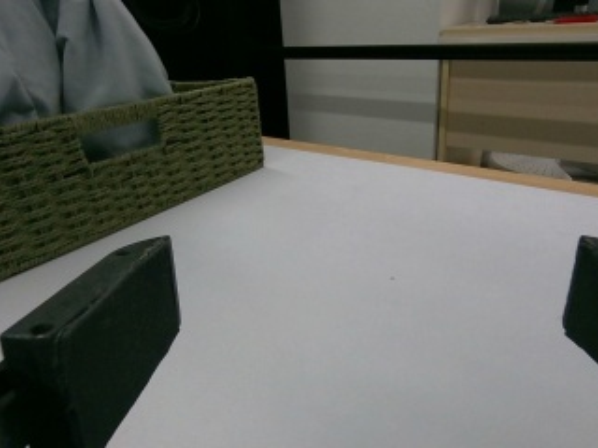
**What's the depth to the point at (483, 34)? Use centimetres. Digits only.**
132.1

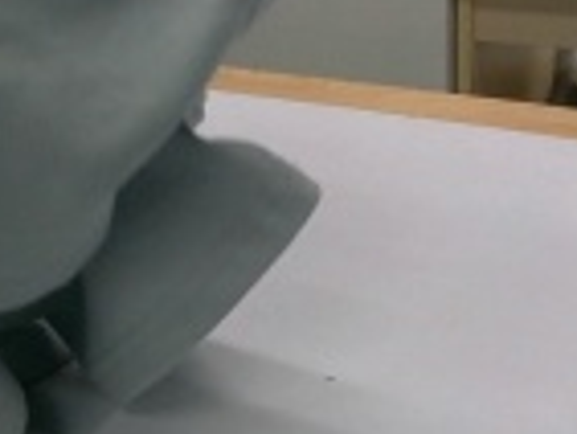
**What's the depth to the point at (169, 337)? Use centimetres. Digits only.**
26.9

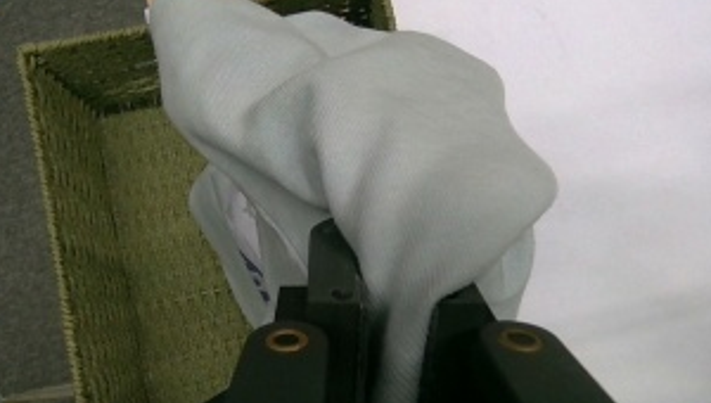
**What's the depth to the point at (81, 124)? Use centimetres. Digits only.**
40.8

